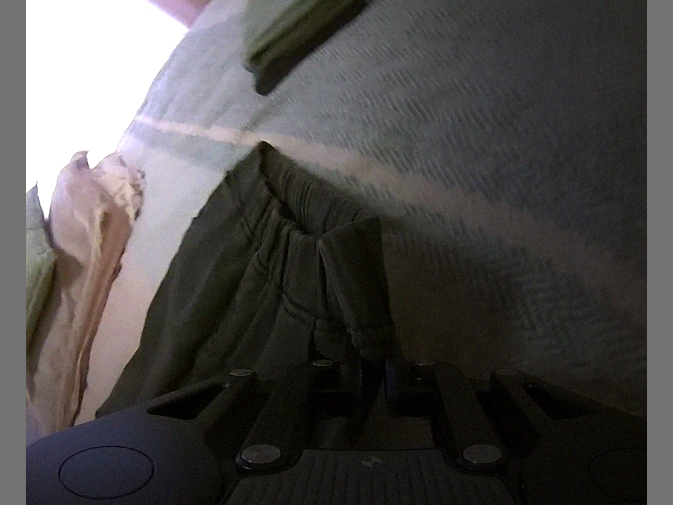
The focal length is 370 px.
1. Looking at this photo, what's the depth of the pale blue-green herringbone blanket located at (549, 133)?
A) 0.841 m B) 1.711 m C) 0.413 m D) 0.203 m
D)
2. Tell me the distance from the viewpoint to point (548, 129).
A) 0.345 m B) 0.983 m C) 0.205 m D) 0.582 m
C)
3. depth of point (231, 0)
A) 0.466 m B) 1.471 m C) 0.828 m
C)
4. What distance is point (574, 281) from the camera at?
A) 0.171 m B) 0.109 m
A)
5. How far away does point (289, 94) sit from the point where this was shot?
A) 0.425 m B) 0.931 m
A)
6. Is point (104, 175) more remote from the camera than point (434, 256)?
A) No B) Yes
B)
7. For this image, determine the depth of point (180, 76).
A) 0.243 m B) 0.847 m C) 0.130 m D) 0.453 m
B)
